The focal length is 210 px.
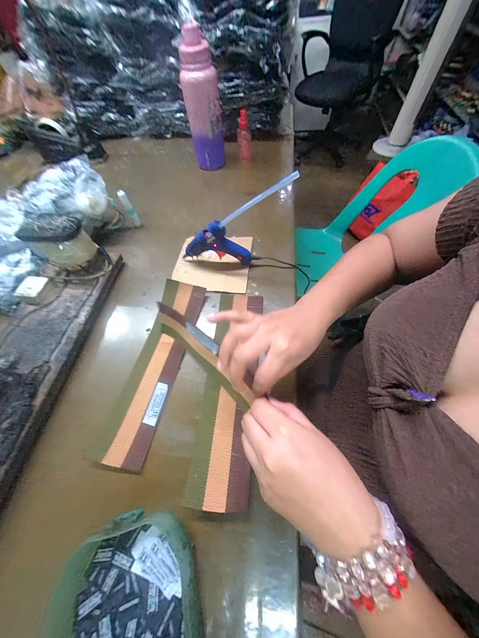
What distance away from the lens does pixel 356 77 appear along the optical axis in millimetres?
1787

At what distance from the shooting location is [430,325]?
174 mm

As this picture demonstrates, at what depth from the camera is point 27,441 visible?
0.277 meters

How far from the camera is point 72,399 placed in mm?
315

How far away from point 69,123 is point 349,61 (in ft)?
7.550

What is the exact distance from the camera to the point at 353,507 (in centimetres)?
14.3

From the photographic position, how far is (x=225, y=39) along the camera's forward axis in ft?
1.672

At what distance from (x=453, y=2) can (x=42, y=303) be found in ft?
7.192

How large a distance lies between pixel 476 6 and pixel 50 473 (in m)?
2.349

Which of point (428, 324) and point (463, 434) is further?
point (428, 324)

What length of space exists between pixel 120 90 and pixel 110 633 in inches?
46.61

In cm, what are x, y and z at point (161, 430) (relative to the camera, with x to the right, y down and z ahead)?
(-11.3, 16.1, 29.7)

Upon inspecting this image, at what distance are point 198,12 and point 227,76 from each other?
12.1cm

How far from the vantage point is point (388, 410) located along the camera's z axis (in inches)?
7.37

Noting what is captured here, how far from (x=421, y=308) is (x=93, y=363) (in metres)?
0.452

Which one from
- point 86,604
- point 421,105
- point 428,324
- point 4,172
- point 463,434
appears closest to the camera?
point 463,434

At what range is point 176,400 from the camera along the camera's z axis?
1.038 ft

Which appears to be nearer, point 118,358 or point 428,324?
point 428,324

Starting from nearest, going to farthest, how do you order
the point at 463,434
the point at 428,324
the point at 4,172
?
the point at 463,434 < the point at 428,324 < the point at 4,172

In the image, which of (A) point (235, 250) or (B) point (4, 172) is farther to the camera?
(B) point (4, 172)

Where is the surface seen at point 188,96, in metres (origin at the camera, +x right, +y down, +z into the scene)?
(-0.125, -0.544, 0.503)

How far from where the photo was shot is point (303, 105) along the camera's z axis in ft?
5.237

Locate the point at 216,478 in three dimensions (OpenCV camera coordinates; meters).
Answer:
(-0.028, 0.197, 0.254)
